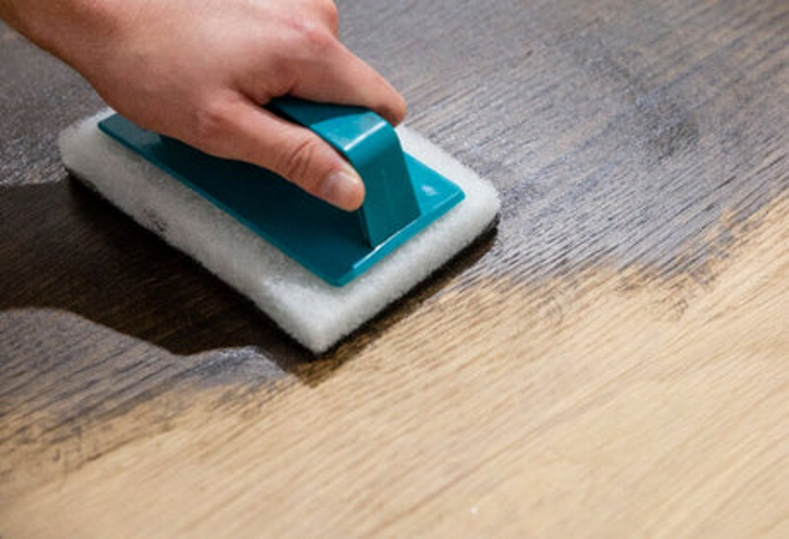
Calculate the distance from the plastic pad holder at 299,208 to the pad fibers at 261,258. Report lengths in metres.
0.024 m
Measure the straight-line distance from the spot at 429,251 to the teal plastic handle at 364,158. Report lengths in metres.
0.050 m
Tell me the distance from the viewpoint to the teal plastic handle. Report lengths in metres.
0.466 m
Can you tell if the plastic pad holder is more than 0.3 m away from the camera? (Y/N)
Y
